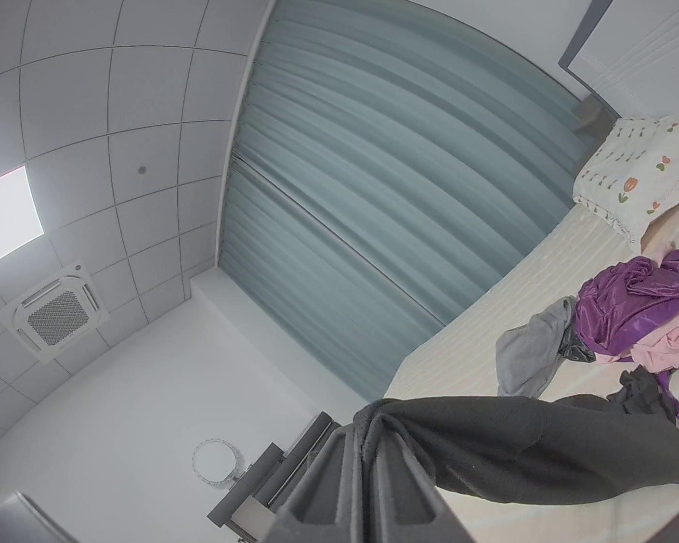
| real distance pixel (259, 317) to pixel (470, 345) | 2.7 m |
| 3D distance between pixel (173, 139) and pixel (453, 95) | 2.1 m |
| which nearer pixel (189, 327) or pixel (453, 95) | pixel (453, 95) |
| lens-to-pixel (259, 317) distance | 3.1 m |
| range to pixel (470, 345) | 0.9 m |
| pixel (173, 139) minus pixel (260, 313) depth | -1.4 m |
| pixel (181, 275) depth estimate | 2.9 m |
